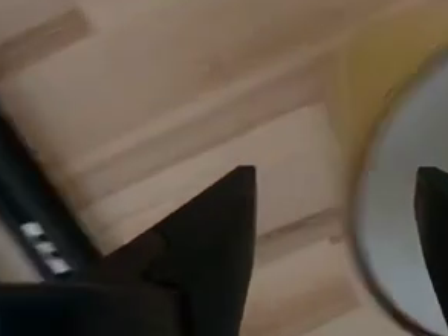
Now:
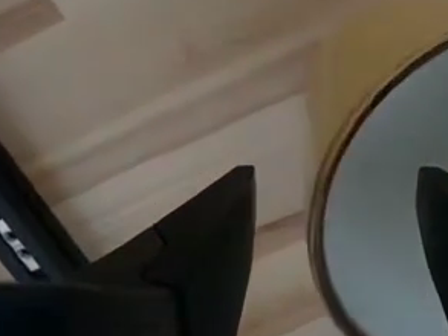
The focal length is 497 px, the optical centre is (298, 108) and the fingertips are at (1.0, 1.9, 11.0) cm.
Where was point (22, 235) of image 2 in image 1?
[52, 238]
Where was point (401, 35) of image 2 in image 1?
[409, 43]
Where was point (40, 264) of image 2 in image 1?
[71, 267]
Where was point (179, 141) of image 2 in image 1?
[200, 147]
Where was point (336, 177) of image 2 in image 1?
[362, 176]
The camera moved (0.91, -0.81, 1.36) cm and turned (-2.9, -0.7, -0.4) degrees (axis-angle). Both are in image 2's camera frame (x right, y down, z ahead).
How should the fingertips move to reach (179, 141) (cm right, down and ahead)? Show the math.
Same point in image 1: (200, 147)
Lens distortion: small
Corrected for the turn = (200, 147) rotated by (2.9, 0.7, 0.4) degrees = (206, 121)
Shift in x = 206 - 179 = 27 px
Pixels from centre = 206 - 298 = -92 px
Depth = (focal length * move right - pixels from centre * move ahead) / shift = (497 * 0.91 - (-92) * 1.36) / 27 = (452.27 - (-125.12)) / 27 = 577.39 / 27 = 21.4 cm
Right of the camera = (x - centre x) * depth / focal length = (179 - 298) * 21.4 / 497 = -5.1 cm
Down from the camera = (y - centre y) * depth / focal length = (141 - 108) * 21.4 / 497 = 1.4 cm
From the fingertips = (right, down, depth) - fingertips = (-5.1, 1.4, 21.4) - (1.0, 1.9, 11.0) = (-6.1, -0.5, 10.4) cm
Between the fingers? no
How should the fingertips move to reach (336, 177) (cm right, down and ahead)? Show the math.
Same point in image 1: (362, 176)
Lens distortion: small
Corrected for the turn = (362, 176) rotated by (2.9, 0.7, 0.4) degrees = (367, 151)
Shift in x = 367 - 336 = 31 px
Pixels from centre = 367 - 298 = 69 px
Depth = (focal length * move right - pixels from centre * move ahead) / shift = (497 * 0.91 - 69 * 1.36) / 31 = (452.27 - 93.84) / 31 = 358.43 / 31 = 11.6 cm
Right of the camera = (x - centre x) * depth / focal length = (336 - 298) * 11.6 / 497 = 0.9 cm
Down from the camera = (y - centre y) * depth / focal length = (177 - 108) * 11.6 / 497 = 1.6 cm
From the fingertips = (right, down, depth) - fingertips = (0.9, 1.6, 11.6) - (1.0, 1.9, 11.0) = (-0.1, -0.3, 0.6) cm
Between the fingers? maybe
